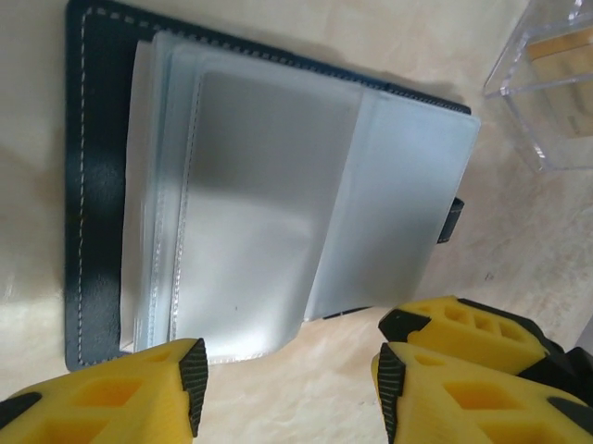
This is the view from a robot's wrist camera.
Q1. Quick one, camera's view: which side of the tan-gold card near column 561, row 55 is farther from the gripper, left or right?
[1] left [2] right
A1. 2

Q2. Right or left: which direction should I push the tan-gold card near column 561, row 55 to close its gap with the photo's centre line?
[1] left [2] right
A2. 1

